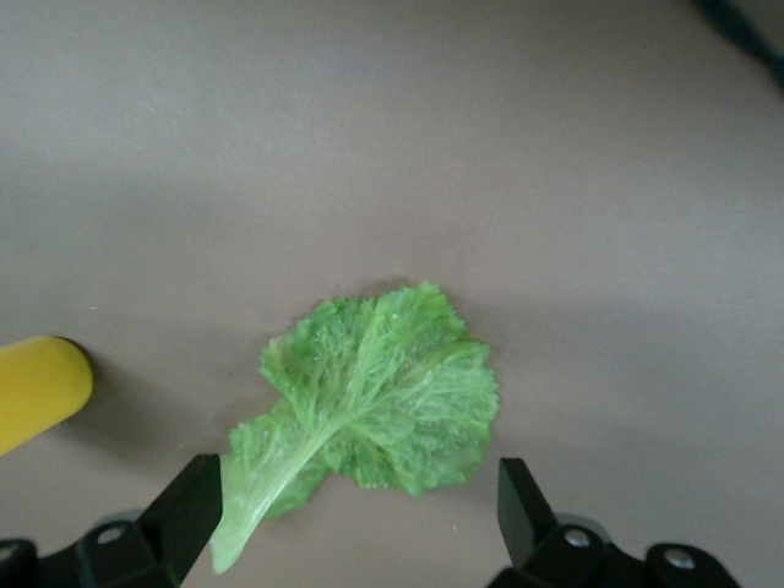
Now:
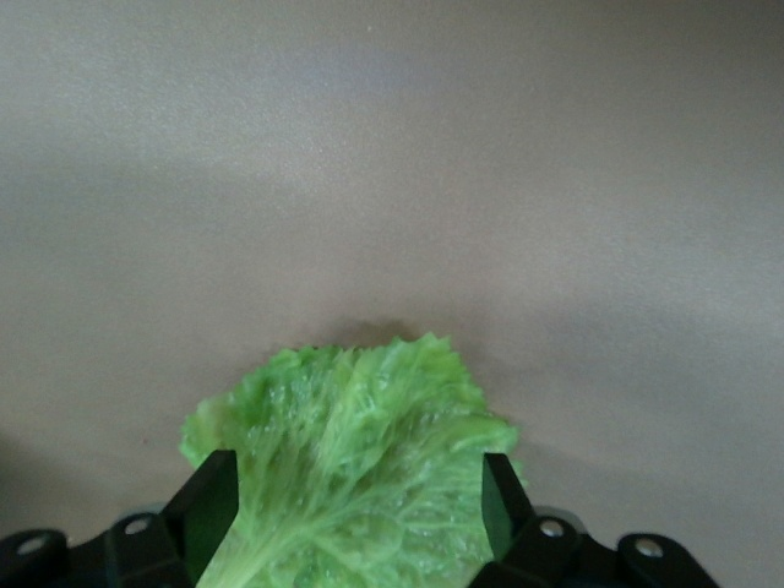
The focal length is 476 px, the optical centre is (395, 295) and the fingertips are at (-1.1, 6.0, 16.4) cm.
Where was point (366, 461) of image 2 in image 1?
[386, 370]
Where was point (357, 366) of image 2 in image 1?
[376, 307]
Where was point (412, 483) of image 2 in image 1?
[419, 387]
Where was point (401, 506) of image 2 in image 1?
[412, 404]
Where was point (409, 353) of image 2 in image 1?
[412, 295]
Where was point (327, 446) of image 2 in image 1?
[360, 363]
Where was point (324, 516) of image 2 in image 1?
[359, 411]
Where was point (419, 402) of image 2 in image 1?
[421, 333]
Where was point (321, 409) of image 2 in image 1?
[353, 342]
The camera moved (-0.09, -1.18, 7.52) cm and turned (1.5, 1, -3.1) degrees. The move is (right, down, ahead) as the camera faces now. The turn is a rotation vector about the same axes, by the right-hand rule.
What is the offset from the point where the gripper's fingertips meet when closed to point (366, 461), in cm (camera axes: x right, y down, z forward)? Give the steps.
In image 1: (386, 370)
Lens distortion: small
With the camera's turn undone = (386, 370) rotated by (-1.5, -1, 3.1) degrees = (373, 382)
Parallax in y = 382 - 461 = -79 px
Pixels from centre = 382 - 295 = 87 px
Depth = (focal length * move down - pixels from centre * move ahead) / parallax = (476 * (-1.18) - 87 * 7.52) / (-79) = (-561.68 - 654.24) / (-79) = -1215.92 / (-79) = 15.4 cm
Right of the camera = (x - centre x) * depth / focal length = (366 - 395) * 15.4 / 476 = -0.9 cm
Down from the camera = (y - centre y) * depth / focal length = (461 - 295) * 15.4 / 476 = 5.4 cm
Offset = (right, down, depth) - fingertips = (-0.9, 5.4, 15.4) - (-1.1, 6.0, 16.4) = (0.2, -0.6, -1.0) cm
Between the fingers? yes
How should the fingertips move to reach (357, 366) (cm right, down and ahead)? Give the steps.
In image 1: (376, 307)
Lens distortion: small
With the camera's turn undone = (376, 307) rotated by (-1.5, -1, 3.1) degrees = (367, 318)
Parallax in y = 318 - 366 = -48 px
Pixels from centre = 318 - 295 = 23 px
Depth = (focal length * move down - pixels from centre * move ahead) / parallax = (476 * (-1.18) - 23 * 7.52) / (-48) = (-561.68 - 172.96) / (-48) = -734.64 / (-48) = 15.3 cm
Right of the camera = (x - centre x) * depth / focal length = (357 - 395) * 15.3 / 476 = -1.2 cm
Down from the camera = (y - centre y) * depth / focal length = (366 - 295) * 15.3 / 476 = 2.3 cm
Offset = (right, down, depth) - fingertips = (-1.2, 2.3, 15.3) - (-1.1, 6.0, 16.4) = (-0.1, -3.7, -1.1) cm
Between the fingers? no
